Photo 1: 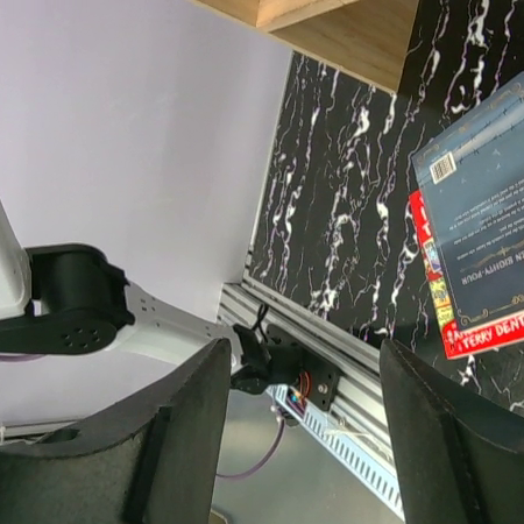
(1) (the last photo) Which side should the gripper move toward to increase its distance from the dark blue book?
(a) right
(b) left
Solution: b
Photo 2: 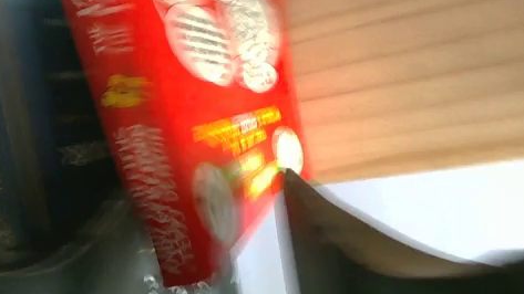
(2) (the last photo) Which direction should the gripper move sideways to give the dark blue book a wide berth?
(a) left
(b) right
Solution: b
